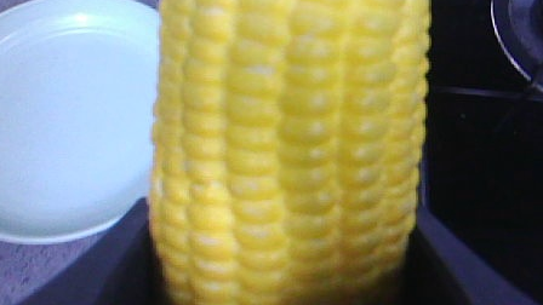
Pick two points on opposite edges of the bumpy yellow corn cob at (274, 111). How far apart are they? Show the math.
True size ≈ 4.4 cm
Edge pixels: (156, 107), (423, 118)
Size in the image = sqrt((423 - 156)^2 + (118 - 107)^2) = 267 px
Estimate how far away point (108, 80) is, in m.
0.455
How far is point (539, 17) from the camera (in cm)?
47.9
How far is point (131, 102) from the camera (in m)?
0.444
